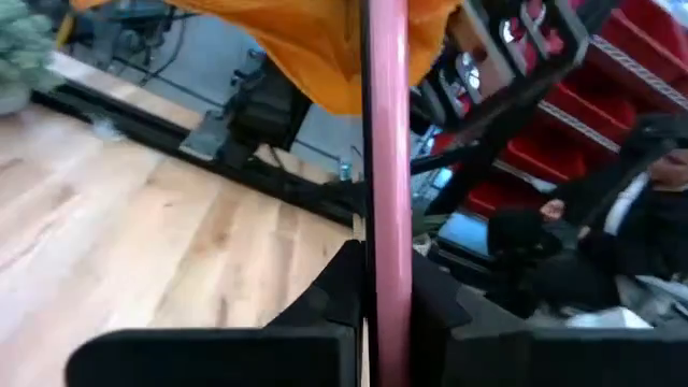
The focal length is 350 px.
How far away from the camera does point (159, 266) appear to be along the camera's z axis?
1.253 feet

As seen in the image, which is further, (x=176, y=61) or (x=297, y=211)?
(x=176, y=61)

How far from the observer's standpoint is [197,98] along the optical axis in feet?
8.31

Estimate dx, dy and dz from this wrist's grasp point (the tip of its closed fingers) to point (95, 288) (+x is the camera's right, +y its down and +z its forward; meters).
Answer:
(-0.250, 0.068, 0.218)

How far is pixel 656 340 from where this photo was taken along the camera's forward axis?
3.6 cm

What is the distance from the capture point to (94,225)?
0.38m

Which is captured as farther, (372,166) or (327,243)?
(327,243)

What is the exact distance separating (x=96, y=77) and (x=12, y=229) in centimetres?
37.7

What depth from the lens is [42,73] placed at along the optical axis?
40.1cm

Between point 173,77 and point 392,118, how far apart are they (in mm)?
2901

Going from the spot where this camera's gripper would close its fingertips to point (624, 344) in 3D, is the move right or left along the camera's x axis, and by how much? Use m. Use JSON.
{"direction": "right", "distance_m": 0.019}

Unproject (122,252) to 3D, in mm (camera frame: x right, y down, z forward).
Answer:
(-243, 59, 372)

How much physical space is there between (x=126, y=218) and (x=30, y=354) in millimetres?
173

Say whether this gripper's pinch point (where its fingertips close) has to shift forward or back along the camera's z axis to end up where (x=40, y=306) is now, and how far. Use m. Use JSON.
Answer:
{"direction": "forward", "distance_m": 0.185}

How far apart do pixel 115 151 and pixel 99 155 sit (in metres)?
0.03

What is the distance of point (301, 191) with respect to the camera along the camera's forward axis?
0.61 m

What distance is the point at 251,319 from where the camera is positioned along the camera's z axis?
38.4 cm

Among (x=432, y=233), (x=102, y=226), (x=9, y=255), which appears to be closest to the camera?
(x=9, y=255)

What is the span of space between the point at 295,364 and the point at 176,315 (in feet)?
1.20

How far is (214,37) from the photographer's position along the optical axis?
280.1cm

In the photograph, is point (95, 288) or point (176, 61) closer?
point (95, 288)

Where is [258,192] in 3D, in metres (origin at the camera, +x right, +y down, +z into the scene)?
(-0.148, -0.007, 0.583)

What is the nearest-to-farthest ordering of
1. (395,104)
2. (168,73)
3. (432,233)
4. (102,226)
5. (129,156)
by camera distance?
(395,104) < (102,226) < (129,156) < (432,233) < (168,73)

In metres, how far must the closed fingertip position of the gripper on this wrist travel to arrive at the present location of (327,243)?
0.46

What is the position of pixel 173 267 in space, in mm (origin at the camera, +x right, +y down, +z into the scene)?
(-195, 79, 389)

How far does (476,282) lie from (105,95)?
0.74m

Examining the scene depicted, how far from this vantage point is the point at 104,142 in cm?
49.7
